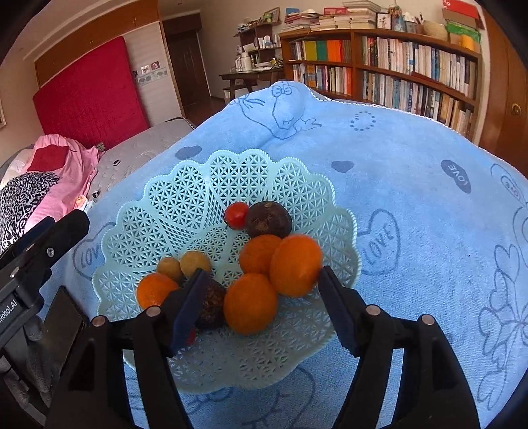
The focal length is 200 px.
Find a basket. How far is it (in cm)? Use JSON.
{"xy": [177, 216], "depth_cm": 20.9}
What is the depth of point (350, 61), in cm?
100.3
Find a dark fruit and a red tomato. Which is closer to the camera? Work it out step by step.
Dark fruit: pixel (266, 216), depth ≈ 17.2 cm
Red tomato: pixel (235, 213), depth ≈ 19.4 cm
Depths: 17.2 < 19.4
Answer: dark fruit
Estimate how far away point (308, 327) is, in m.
0.106
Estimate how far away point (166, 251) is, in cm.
19.2
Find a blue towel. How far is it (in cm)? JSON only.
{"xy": [433, 224], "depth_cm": 16.8}
